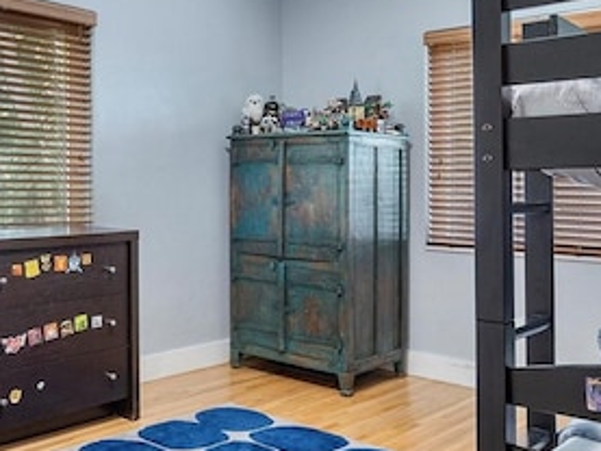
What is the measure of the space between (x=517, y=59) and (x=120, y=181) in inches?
108

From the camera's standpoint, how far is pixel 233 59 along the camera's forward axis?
178 inches

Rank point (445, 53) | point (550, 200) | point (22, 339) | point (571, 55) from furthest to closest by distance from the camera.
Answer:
point (445, 53) > point (22, 339) > point (550, 200) > point (571, 55)

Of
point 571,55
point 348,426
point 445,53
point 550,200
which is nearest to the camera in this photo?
point 571,55

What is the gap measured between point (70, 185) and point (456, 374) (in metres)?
2.31

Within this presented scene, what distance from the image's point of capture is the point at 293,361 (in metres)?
4.18

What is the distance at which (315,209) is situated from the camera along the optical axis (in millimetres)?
4057

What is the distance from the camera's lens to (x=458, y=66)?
4255mm

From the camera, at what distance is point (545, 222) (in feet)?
6.80

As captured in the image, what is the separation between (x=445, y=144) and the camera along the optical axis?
4.32 metres

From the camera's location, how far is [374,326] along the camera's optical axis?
13.8 ft

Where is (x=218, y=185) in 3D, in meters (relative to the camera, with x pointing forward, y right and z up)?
(4.47, -0.50, 0.24)

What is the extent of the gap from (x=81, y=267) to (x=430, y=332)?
213 cm

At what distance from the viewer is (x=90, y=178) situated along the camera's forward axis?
3.73m

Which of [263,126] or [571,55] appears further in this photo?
[263,126]

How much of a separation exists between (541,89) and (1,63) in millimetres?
2638

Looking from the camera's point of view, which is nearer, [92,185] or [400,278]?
[92,185]

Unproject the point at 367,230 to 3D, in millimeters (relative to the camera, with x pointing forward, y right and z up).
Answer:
(4102, 342, -23)

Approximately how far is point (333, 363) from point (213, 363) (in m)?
0.82

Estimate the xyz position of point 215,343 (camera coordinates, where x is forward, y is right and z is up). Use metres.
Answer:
(4.48, -0.51, -0.70)

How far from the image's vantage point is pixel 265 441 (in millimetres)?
3168

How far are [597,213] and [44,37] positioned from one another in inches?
112

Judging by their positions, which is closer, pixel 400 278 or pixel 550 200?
pixel 550 200
